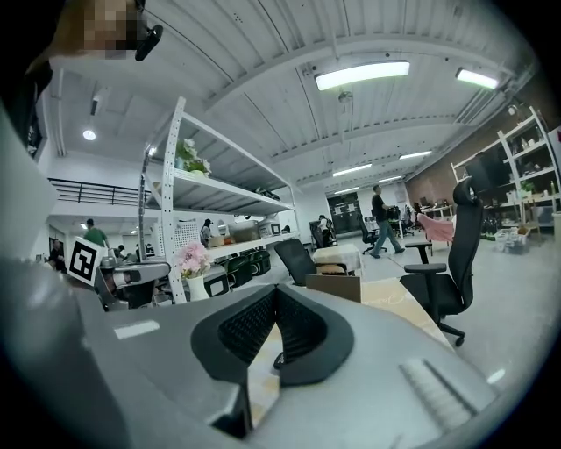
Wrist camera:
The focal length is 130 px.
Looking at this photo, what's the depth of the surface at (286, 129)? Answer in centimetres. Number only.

221.7

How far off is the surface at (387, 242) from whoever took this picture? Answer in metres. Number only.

3.562

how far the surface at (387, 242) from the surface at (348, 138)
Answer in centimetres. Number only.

346.1

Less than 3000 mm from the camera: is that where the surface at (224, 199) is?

Yes.

